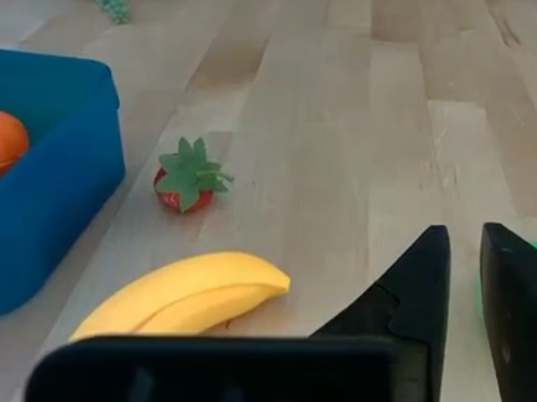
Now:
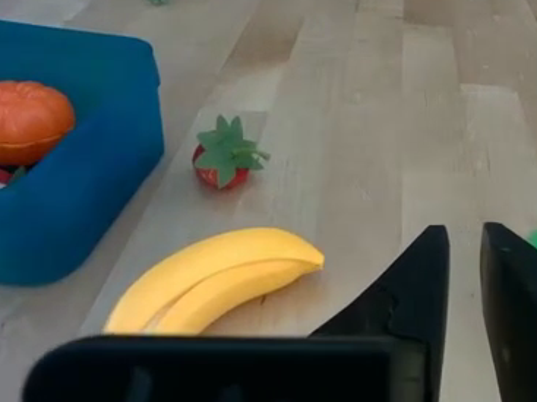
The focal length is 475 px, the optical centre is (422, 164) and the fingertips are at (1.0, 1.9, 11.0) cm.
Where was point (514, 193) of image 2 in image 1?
[481, 208]
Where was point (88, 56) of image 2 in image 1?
[43, 79]
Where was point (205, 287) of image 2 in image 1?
[169, 313]
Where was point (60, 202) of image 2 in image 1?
[12, 231]
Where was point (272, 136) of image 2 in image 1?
[237, 157]
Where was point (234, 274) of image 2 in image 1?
[199, 299]
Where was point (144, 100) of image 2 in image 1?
[102, 122]
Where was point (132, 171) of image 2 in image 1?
[89, 197]
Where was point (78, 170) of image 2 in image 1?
[31, 197]
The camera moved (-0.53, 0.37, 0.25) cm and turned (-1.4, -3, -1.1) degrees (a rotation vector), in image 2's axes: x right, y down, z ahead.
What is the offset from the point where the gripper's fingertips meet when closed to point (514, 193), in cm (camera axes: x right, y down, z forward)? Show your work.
Same point in image 1: (481, 208)
Lens distortion: small
With the camera's turn undone = (481, 208) rotated by (1.4, 3, 1.1) degrees = (506, 198)
Parallax in x = 506 − 514 = -8 px, too small to triangulate
Depth ≈ 29.5 cm
Right of the camera = (x − centre x) × depth / focal length = (514 − 422) × 29.5 / 475 = 5.7 cm
Down from the camera = (y − centre y) × depth / focal length = (193 − 164) × 29.5 / 475 = 1.8 cm
From the fingertips = (right, down, depth) − fingertips = (5.7, 1.8, 29.5) − (1.0, 1.9, 11.0) = (4.7, -0.1, 18.5) cm
Between the fingers? no
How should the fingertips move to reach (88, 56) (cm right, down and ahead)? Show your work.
Same point in image 1: (43, 79)
Lens distortion: small
With the camera's turn undone = (43, 79) rotated by (1.4, 3, 1.1) degrees = (82, 64)
Parallax in y = 64 − 56 = 8 px, too small to triangulate
Depth ≈ 26.5 cm
Right of the camera ≈ -18.9 cm
Down from the camera ≈ -6.1 cm
From the fingertips = (right, down, depth) − fingertips = (-18.9, -6.1, 26.5) − (1.0, 1.9, 11.0) = (-19.9, -8.0, 15.5) cm
Between the fingers? no
